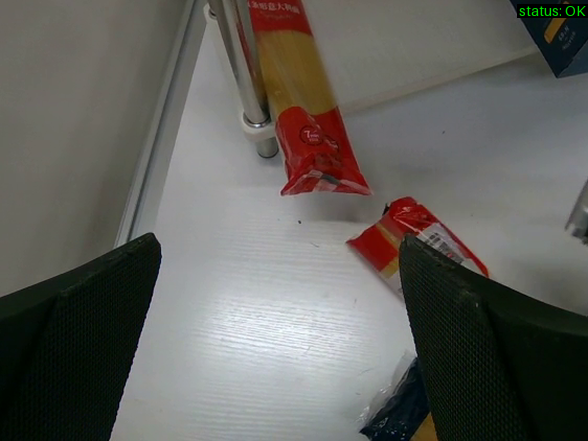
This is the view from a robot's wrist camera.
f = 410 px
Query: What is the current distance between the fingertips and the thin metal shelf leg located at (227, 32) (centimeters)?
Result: Roughly 20.5 centimetres.
